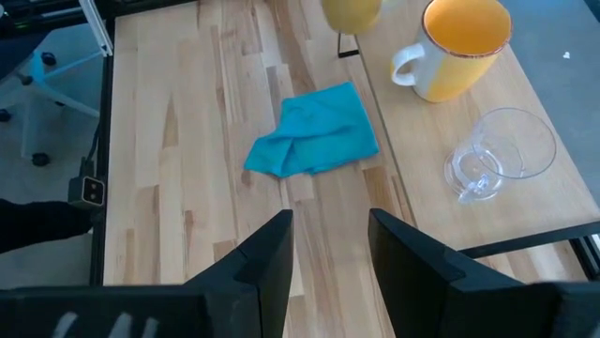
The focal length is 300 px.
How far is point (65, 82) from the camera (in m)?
1.696
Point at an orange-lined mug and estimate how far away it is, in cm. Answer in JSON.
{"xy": [463, 37], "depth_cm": 33.5}
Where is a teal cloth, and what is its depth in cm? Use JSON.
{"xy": [322, 139], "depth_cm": 53.1}
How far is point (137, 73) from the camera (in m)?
0.630
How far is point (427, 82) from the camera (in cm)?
35.7
